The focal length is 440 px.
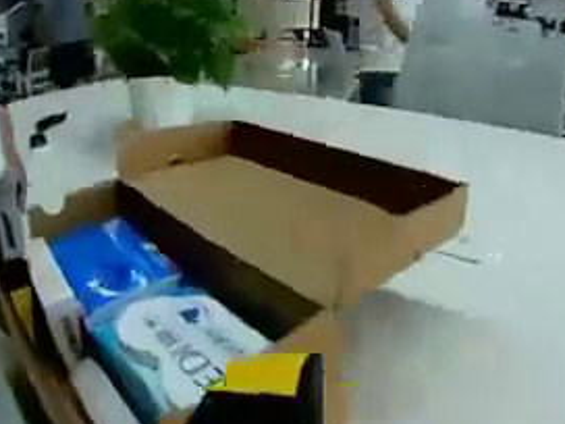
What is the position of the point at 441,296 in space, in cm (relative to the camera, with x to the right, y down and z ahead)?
(13.9, 7.8, 37.3)

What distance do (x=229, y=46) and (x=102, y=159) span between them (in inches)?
12.99

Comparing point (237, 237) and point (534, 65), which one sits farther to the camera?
point (534, 65)

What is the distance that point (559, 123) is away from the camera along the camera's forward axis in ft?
2.88

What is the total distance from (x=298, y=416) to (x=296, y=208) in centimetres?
28.4

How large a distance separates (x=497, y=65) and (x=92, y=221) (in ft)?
3.30

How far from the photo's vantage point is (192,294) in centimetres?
30.9

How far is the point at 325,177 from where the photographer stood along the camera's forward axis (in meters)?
0.42

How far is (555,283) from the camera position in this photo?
361mm

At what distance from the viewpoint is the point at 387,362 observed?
0.31 meters

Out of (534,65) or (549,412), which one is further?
(534,65)

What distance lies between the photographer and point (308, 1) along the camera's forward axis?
4.91 meters

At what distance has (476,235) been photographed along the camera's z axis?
0.47 m

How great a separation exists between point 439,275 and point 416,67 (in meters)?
0.92

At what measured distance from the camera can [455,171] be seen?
66.5 cm

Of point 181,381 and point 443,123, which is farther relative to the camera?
point 443,123

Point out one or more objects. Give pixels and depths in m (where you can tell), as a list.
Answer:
- potted plant [169,25]: 0.775 m
- standing person [389,9]

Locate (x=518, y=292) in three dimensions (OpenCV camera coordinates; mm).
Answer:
(213, 80, 361)
